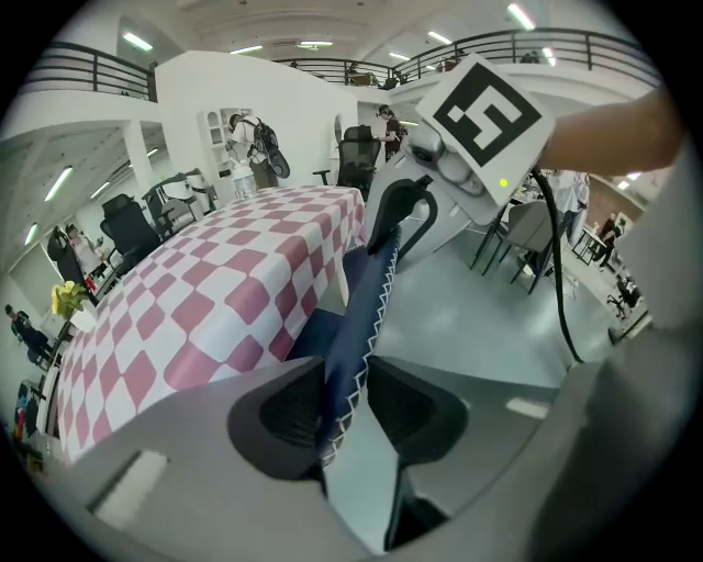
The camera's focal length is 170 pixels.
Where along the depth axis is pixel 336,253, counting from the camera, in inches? Approx. 21.8 in.
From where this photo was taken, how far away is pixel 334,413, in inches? Approx. 3.0 in.
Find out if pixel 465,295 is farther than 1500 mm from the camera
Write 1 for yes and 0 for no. 0
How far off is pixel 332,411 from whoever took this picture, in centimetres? Approx. 7.9 cm.
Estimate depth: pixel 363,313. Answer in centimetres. Approx. 11.8 cm.
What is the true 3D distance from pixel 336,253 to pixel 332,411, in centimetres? Approx. 50.3 cm.
